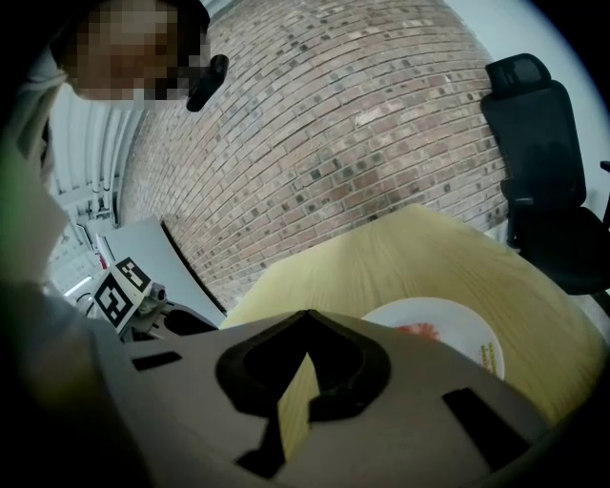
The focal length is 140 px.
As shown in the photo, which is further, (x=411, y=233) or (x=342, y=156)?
(x=342, y=156)

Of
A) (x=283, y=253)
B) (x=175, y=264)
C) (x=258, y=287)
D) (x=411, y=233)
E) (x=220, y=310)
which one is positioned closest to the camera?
(x=411, y=233)

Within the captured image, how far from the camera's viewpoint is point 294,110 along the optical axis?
1.686ft

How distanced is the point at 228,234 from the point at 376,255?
2.921 ft

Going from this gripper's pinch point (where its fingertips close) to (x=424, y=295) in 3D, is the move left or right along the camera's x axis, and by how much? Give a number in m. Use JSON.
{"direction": "right", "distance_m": 0.152}

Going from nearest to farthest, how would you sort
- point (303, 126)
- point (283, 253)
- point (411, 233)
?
point (411, 233) → point (303, 126) → point (283, 253)

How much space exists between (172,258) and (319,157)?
55.84 inches

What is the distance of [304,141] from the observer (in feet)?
1.86

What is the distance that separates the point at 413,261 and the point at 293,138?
65.6 cm

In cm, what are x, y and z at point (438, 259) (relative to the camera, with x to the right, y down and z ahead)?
(19.9, 3.1, 17.0)

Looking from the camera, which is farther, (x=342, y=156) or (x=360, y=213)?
(x=360, y=213)

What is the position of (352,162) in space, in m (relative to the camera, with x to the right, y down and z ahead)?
(0.196, -0.329, 0.560)

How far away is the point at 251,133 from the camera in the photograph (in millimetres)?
594

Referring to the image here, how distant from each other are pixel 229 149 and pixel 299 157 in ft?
1.33

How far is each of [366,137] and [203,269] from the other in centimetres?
149.0

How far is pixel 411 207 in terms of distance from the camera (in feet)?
1.25

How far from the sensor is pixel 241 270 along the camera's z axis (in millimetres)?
976

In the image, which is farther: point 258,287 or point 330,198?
point 330,198

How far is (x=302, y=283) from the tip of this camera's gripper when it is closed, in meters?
0.24

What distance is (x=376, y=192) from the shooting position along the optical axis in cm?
58.4

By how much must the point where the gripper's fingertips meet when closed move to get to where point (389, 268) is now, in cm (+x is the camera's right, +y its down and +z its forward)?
(14.9, -0.3, 11.8)

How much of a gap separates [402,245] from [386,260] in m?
0.05

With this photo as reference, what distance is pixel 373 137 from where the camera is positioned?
496 millimetres

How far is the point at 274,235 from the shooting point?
79.5 cm

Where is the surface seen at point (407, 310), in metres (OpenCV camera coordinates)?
(0.113, 0.080, 0.132)

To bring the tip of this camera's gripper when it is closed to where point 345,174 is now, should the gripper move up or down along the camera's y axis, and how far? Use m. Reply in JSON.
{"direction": "up", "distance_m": 0.334}

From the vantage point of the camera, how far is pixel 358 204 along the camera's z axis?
0.62 metres
